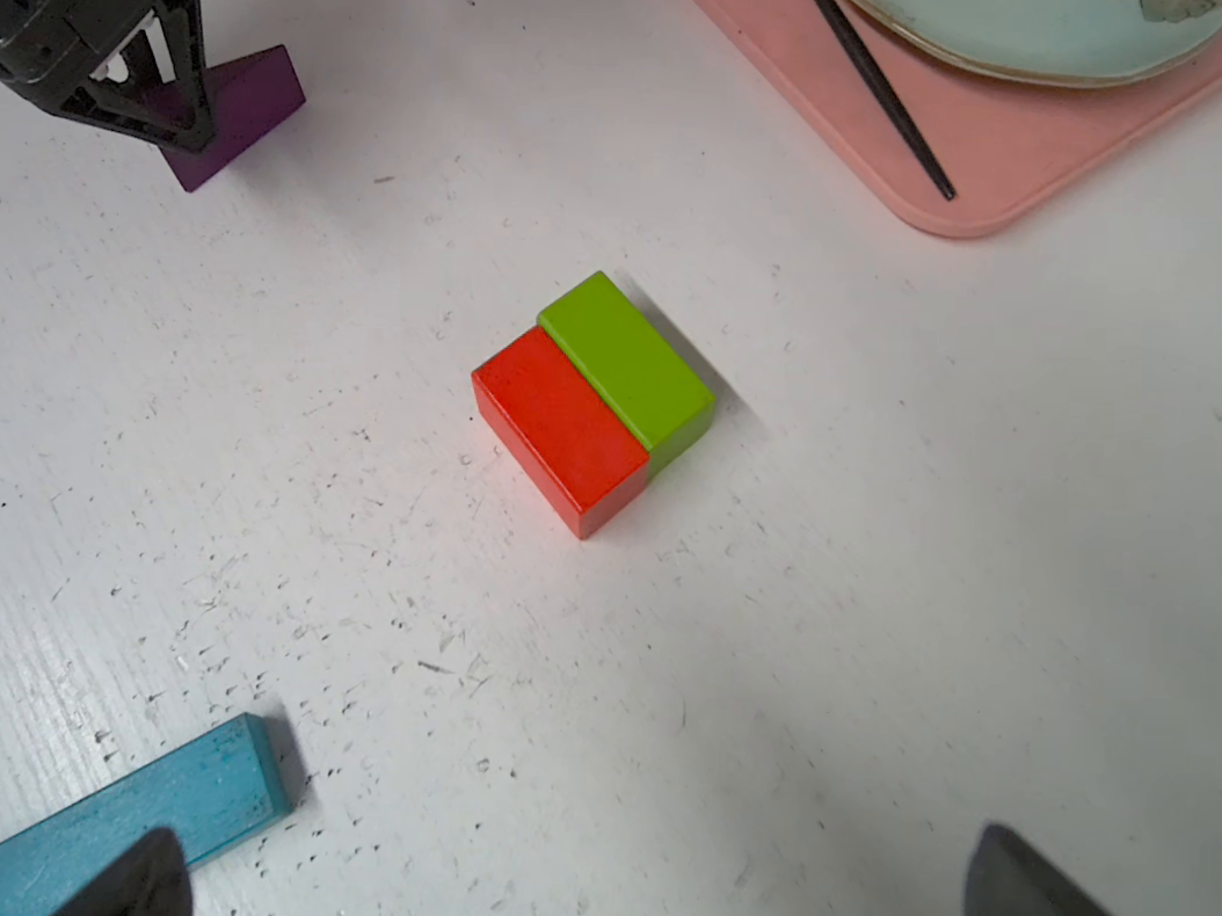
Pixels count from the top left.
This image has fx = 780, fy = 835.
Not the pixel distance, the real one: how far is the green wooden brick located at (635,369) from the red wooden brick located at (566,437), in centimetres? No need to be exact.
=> ~3 centimetres.
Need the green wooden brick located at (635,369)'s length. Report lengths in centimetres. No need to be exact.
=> ~6 centimetres.
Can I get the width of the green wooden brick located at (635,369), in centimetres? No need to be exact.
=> ~3 centimetres.
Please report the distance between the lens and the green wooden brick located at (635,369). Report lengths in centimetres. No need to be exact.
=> ~26 centimetres.
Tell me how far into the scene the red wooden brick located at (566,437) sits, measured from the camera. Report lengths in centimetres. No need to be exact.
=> ~25 centimetres.
